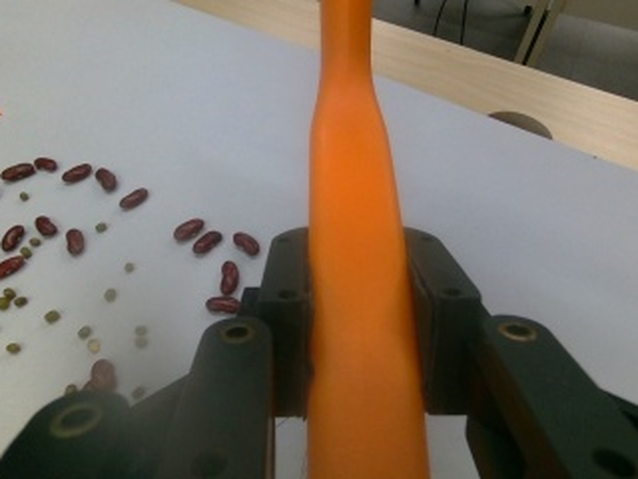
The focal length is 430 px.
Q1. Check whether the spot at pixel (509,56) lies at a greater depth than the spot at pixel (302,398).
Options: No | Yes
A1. Yes

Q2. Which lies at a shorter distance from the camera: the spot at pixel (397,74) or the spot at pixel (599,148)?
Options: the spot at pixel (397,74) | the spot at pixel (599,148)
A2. the spot at pixel (599,148)

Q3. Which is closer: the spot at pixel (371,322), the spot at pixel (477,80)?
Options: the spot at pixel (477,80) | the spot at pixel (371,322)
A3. the spot at pixel (371,322)

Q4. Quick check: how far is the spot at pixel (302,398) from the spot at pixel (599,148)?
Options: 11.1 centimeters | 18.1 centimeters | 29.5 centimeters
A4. 29.5 centimeters

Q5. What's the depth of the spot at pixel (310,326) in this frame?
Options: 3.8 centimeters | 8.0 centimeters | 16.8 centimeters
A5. 8.0 centimeters

